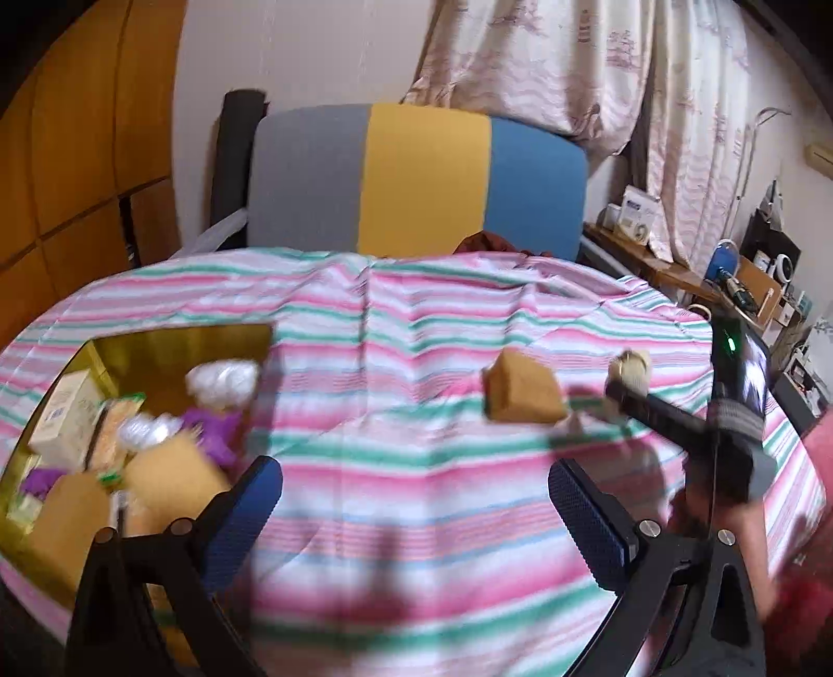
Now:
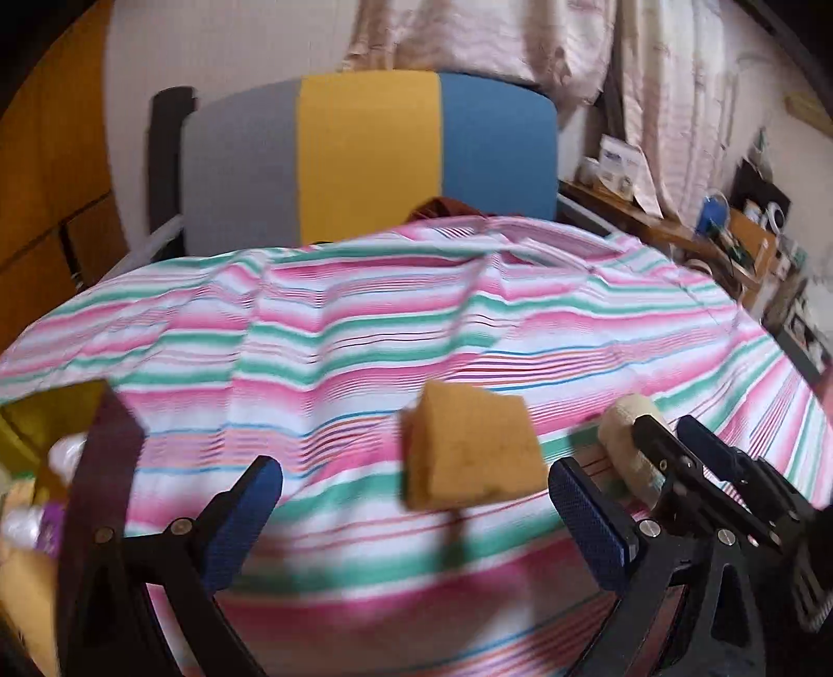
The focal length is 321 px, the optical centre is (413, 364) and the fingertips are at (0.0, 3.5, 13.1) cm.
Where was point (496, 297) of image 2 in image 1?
[533, 314]
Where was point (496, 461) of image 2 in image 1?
[541, 393]
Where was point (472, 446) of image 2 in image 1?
[529, 382]
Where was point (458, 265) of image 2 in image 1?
[506, 289]
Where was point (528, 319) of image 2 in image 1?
[554, 331]
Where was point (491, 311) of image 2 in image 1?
[530, 322]
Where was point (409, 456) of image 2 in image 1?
[491, 391]
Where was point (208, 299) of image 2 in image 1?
[322, 285]
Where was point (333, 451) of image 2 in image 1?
[442, 386]
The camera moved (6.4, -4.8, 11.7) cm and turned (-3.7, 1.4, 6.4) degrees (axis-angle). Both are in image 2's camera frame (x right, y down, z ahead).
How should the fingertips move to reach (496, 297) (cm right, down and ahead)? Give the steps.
Same point in image 1: (533, 314)
Lens distortion: too large to triangulate
Depth ≈ 29.2 cm
Right of the camera ≈ 7.8 cm
Down from the camera ≈ -6.4 cm
From the fingertips = (right, down, depth) - fingertips = (7.8, -6.4, 29.2) - (0.0, 3.5, 13.1) = (7.8, -9.9, 16.1) cm
If I closed now, would that point be between the fingertips? no
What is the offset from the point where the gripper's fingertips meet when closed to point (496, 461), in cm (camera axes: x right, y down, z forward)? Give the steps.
Same point in image 1: (541, 393)
Lens distortion: small
With the camera's turn undone = (541, 393) rotated by (3.7, -1.4, -6.4) degrees = (533, 358)
Parallax in y = 358 - 461 = -103 px
Pixels from centre = 358 - 364 = -6 px
Depth = (focal length × move down - pixels from centre × move ahead) / parallax = (321 × (-4.8) - (-6) × 11.7) / (-103) = (-1540.8 - (-70.2)) / (-103) = -1470.6 / (-103) = 14.3 cm
Right of the camera ≈ 3.9 cm
Down from the camera ≈ 4.6 cm
From the fingertips = (right, down, depth) - fingertips = (3.9, 4.6, 14.3) - (0.0, 3.5, 13.1) = (3.9, 1.1, 1.2) cm
If I closed now, would that point be between the fingertips? maybe
